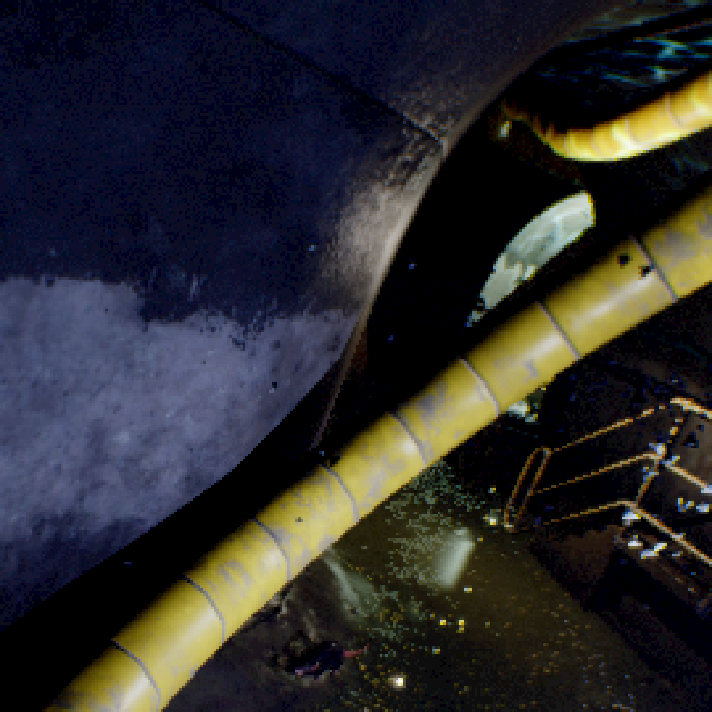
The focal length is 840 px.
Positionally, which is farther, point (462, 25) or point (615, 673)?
point (615, 673)

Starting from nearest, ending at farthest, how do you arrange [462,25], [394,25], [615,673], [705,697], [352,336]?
[394,25] < [462,25] < [352,336] < [705,697] < [615,673]

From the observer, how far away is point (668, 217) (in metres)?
4.23

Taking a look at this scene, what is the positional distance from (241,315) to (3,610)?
63.7 inches

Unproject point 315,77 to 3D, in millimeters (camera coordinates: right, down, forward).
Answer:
(-192, -1030, 3481)

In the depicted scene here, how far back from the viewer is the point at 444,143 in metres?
4.75

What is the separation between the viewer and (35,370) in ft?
9.34

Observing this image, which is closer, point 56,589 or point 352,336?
point 56,589

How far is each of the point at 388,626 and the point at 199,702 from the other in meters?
2.43

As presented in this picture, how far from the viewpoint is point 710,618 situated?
6.56 meters

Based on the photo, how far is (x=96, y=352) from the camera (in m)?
3.10

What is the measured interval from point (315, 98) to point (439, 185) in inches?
511

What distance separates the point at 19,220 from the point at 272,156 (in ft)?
3.98

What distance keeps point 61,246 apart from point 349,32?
4.68 feet

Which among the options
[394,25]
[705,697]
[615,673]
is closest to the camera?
[394,25]

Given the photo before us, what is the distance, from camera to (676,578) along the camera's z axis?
23.0 ft

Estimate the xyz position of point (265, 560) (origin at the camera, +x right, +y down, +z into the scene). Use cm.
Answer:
(-41, 92, 369)

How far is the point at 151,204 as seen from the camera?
3074mm

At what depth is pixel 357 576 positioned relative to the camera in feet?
22.4

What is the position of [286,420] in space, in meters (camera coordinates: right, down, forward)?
(-0.39, 0.35, 4.46)

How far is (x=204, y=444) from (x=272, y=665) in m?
1.53

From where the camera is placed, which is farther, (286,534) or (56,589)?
(286,534)

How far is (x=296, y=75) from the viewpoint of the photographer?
3398mm
